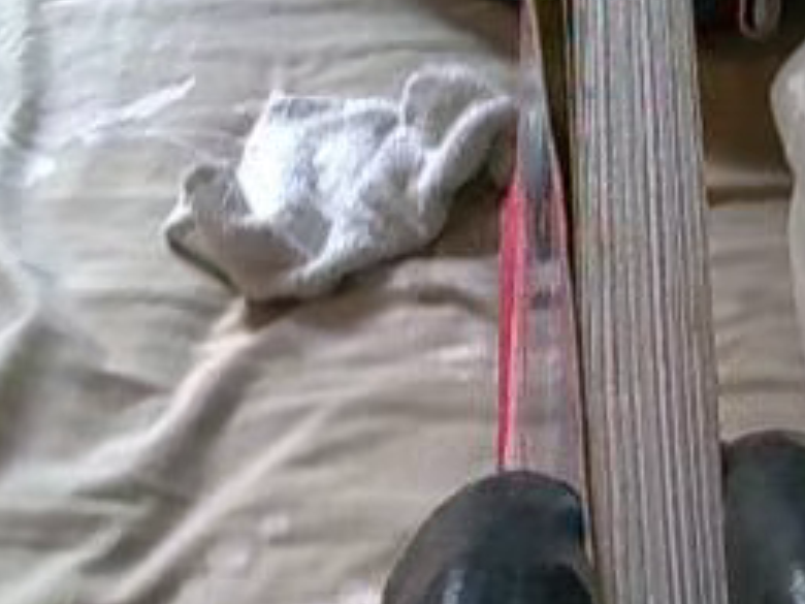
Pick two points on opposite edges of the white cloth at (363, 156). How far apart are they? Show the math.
Actual size ≈ 16.1 cm
Opposite edges: (224, 280), (466, 67)
Apparent size = √((466 - 224)² + (280 - 67)²) = 322 px
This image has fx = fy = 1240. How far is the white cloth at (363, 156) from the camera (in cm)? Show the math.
Depth = focal length · actual size / apparent size = 1240 · 16.1 / 322 = 62.0 cm
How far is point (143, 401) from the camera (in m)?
0.519
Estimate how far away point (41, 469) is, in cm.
48.7
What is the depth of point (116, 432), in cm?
50.5
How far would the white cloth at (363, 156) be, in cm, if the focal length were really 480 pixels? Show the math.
Depth = focal length · actual size / apparent size = 480 · 16.1 / 322 = 24.0 cm
